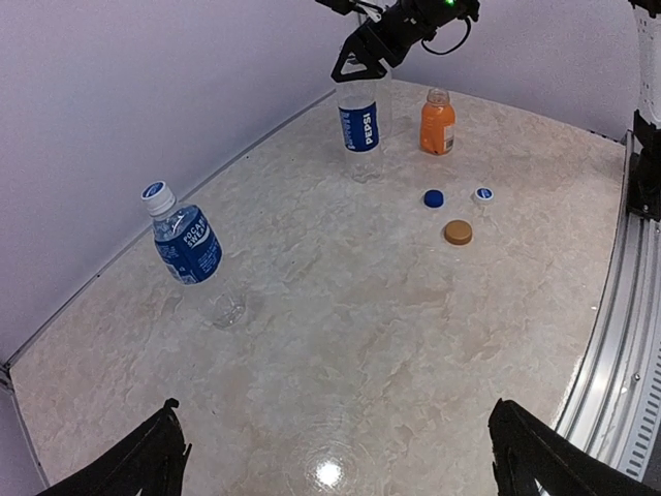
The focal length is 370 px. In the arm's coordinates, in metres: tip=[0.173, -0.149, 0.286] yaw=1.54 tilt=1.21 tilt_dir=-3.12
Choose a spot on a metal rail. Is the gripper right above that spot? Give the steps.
Metal rail: pixel (608, 351)
Spot straight below the gripper: (378, 494)
Error right in the picture: about 0.292 m
Error up in the picture: about 0.108 m
Picture right, in the arm's axes = (cos(yaw), sin(yaw)) = (cos(1.54), sin(1.54)) = (0.031, 1.000)
Picture up, in the arm's axes = (-sin(yaw), cos(yaw)) = (-1.000, 0.031)
Move = error right * picture right + error up * picture up = 0.292 * (0.031, 1.000) + 0.108 * (-1.000, 0.031) = (-0.099, 0.295) m
New position = tip + move = (0.173, -0.149) + (-0.099, 0.295) = (0.074, 0.146) m
Distance to move = sqrt((-0.099)^2 + 0.295^2) = 0.311 m
Lined up (within 0.02 m)? 0.311 >= 0.02, so no
